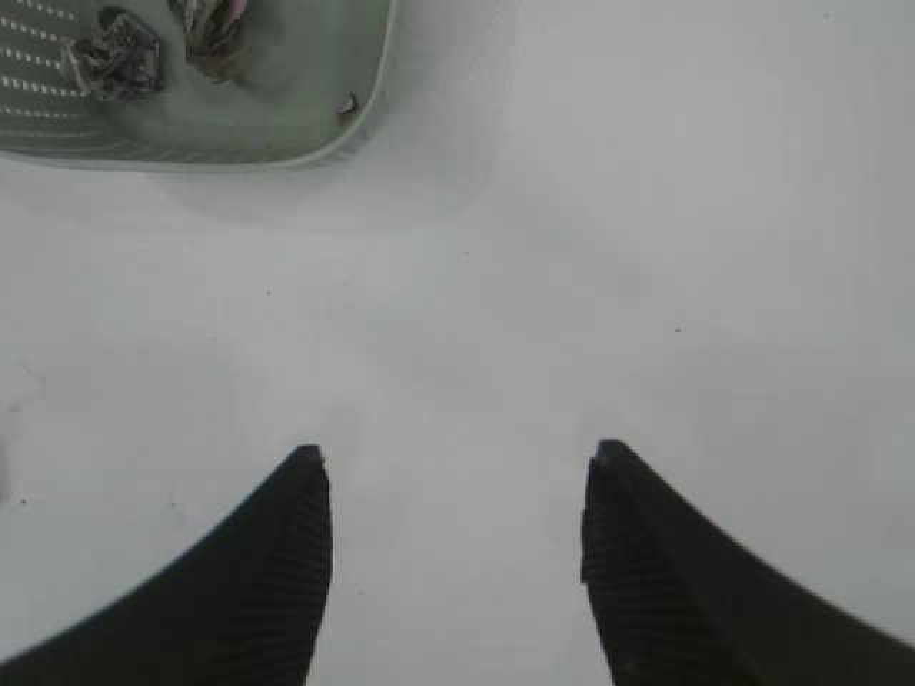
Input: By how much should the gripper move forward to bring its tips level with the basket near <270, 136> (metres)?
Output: About 0.213m along the axis.
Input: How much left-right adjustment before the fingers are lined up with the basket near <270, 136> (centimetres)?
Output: Close to 7.5cm to the left.
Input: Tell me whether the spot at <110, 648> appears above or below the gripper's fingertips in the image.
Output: The spot at <110, 648> appears below the gripper's fingertips in the image.
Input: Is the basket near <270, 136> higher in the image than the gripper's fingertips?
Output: Yes.
